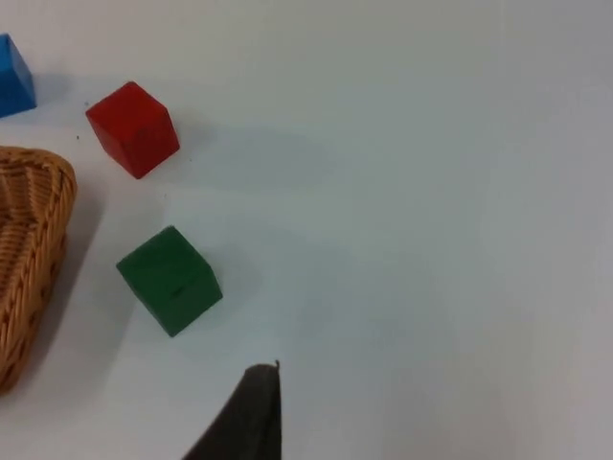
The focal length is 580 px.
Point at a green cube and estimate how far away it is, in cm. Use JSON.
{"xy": [167, 273], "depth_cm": 39.9}
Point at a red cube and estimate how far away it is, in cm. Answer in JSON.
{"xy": [130, 124], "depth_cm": 46.9}
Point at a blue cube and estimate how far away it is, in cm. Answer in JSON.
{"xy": [17, 98], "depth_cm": 53.4}
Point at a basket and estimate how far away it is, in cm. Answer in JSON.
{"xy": [36, 179], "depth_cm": 44.1}
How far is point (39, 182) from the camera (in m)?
0.44
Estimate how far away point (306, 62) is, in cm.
56.7
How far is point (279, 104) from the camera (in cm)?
54.1
